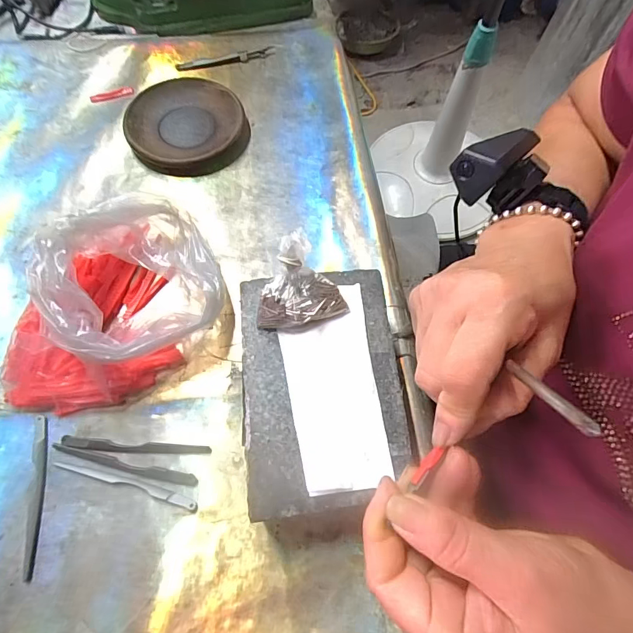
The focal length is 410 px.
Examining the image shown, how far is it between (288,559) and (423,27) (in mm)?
1585

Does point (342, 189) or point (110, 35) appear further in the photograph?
point (110, 35)

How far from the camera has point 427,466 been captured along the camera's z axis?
196mm

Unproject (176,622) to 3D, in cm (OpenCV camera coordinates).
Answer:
(-8.6, 18.8, 25.0)

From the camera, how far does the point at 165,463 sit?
0.287m

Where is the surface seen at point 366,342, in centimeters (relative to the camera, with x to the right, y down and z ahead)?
(3.3, 1.7, 26.5)

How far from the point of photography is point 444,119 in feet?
2.895

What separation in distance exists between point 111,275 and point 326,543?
10.30 inches

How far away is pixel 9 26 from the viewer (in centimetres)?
49.0

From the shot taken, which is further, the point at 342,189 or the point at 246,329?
the point at 342,189

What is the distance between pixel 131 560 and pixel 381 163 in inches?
39.11

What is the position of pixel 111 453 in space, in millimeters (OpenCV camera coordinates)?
(-145, 97, 288)

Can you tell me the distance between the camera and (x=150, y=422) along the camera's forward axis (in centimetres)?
29.8

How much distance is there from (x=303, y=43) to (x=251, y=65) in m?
0.070

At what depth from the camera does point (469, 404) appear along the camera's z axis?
7.18 inches

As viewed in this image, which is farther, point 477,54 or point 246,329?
point 477,54

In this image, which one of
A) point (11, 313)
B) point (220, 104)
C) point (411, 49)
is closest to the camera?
point (11, 313)

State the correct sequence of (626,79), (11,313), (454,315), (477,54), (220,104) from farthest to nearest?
(477,54)
(220,104)
(11,313)
(626,79)
(454,315)

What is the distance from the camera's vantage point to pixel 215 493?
0.282 metres

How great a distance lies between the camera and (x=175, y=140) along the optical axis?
406mm

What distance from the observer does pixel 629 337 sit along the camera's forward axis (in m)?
0.206

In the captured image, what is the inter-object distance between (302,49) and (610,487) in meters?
0.501
